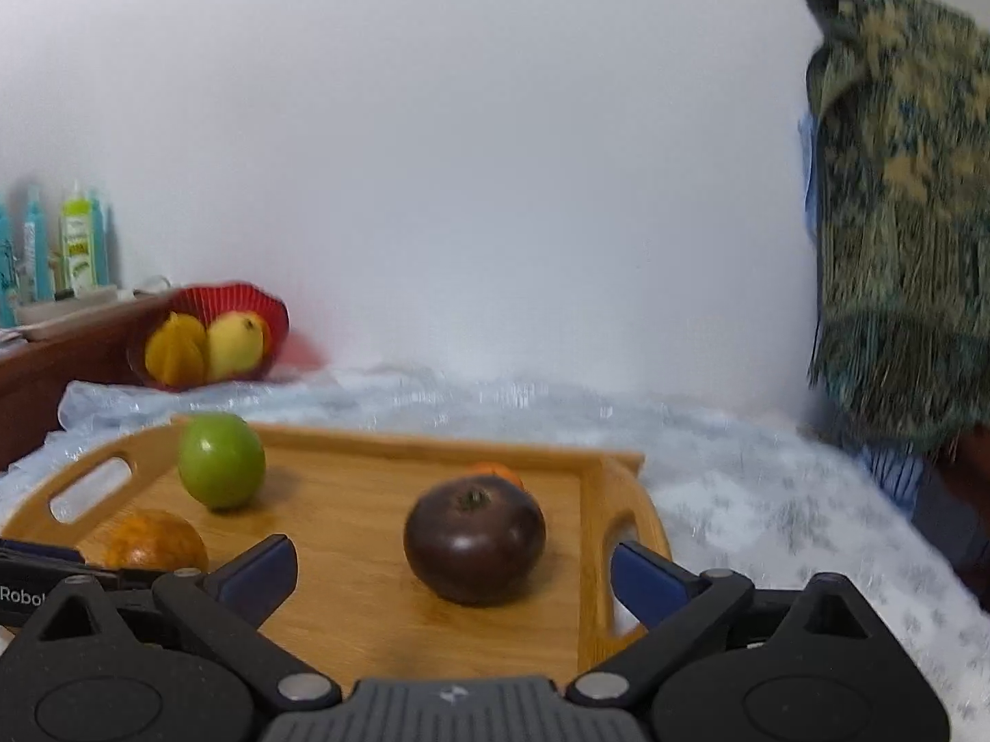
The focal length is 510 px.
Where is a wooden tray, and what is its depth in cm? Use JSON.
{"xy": [360, 615], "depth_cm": 22.2}
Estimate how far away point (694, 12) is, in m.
0.453
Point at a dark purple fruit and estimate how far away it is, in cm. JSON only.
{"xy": [474, 536], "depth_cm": 21.6}
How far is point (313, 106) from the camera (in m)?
0.605
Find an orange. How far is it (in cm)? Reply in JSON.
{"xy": [152, 538], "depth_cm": 19.2}
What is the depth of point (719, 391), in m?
0.635
